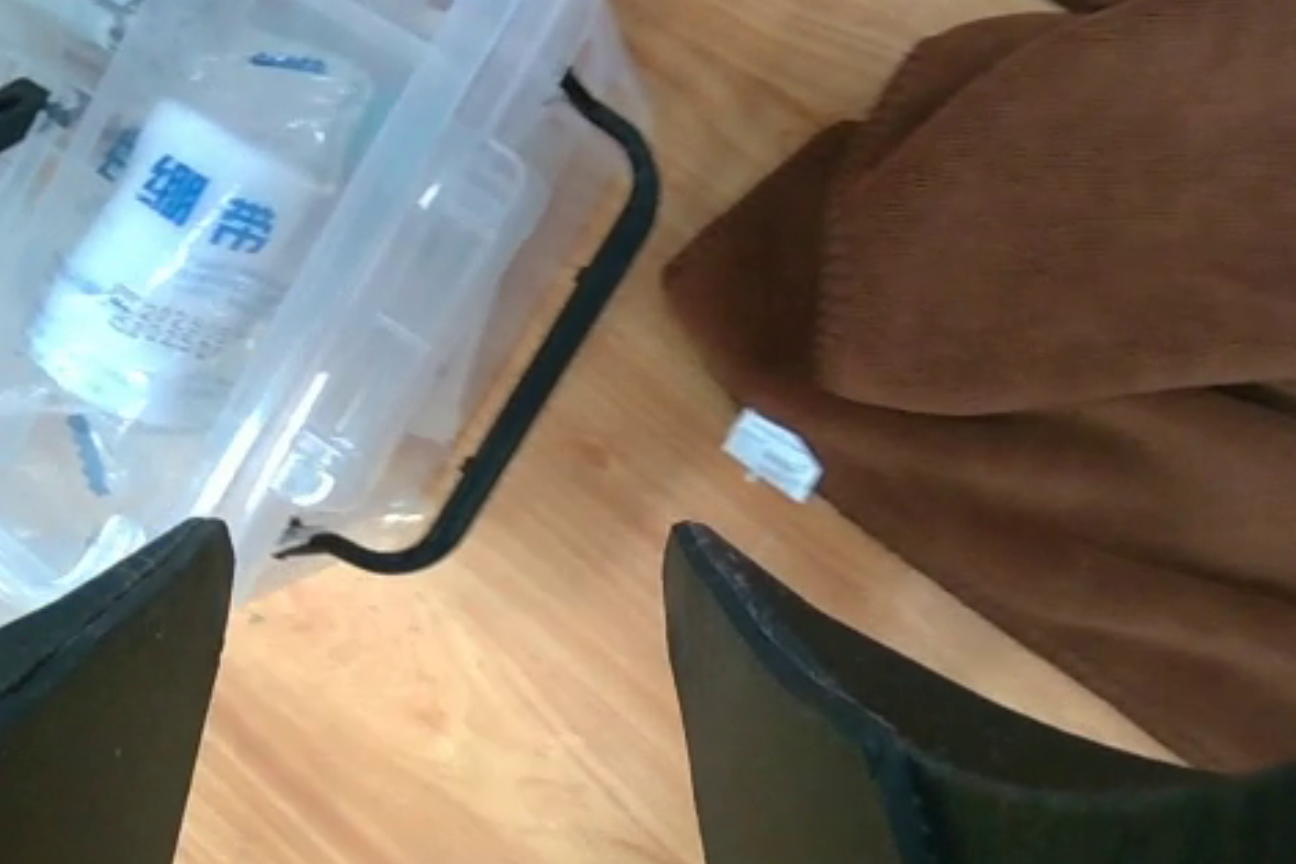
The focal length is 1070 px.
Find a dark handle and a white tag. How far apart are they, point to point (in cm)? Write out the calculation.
Dark handle: pixel (598, 279), depth ~ 22.6 cm
White tag: pixel (777, 458), depth ~ 27.4 cm
Gap in the image plane ~ 6.5 cm
Depth gap = 27.4 - 22.6 = 4.8 cm
Total distance = sqrt(gap in the image plane**2 + depth gap**2) = sqrt(6.5**2 + 4.8**2) = 8.1 cm
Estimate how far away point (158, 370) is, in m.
0.186
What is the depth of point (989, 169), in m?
0.241
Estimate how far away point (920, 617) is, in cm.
27.2
